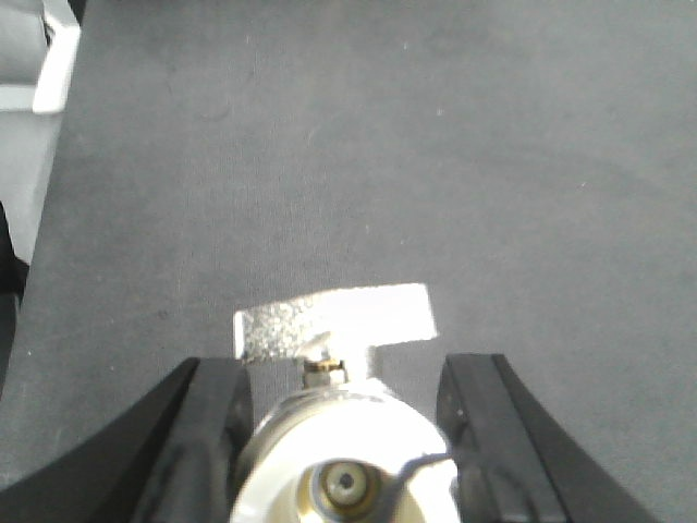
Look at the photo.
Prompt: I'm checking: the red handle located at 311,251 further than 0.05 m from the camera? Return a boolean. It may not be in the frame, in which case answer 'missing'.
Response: missing

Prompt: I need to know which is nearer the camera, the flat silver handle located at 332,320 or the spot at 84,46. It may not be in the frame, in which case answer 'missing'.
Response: flat silver handle located at 332,320

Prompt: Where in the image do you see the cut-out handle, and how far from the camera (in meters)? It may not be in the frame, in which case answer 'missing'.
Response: missing

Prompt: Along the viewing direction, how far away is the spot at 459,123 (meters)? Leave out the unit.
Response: 0.620

